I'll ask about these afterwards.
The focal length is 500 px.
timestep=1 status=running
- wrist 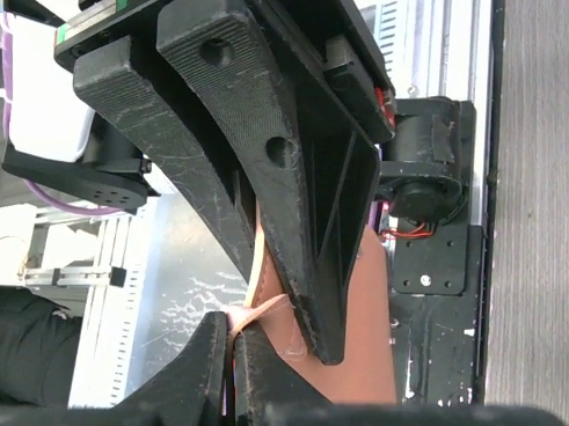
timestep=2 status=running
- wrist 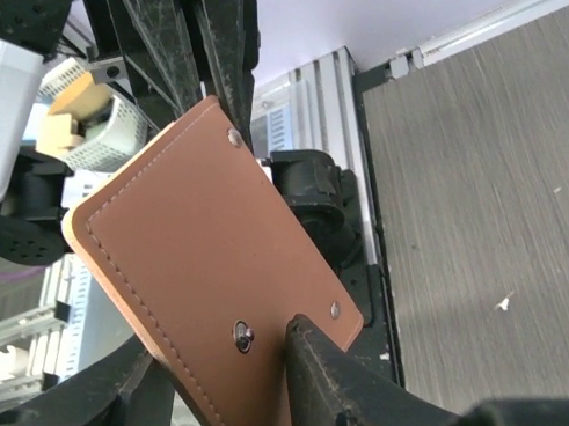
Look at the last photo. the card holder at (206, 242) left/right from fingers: 5 mm to the left
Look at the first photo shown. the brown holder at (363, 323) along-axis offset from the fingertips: 19 mm
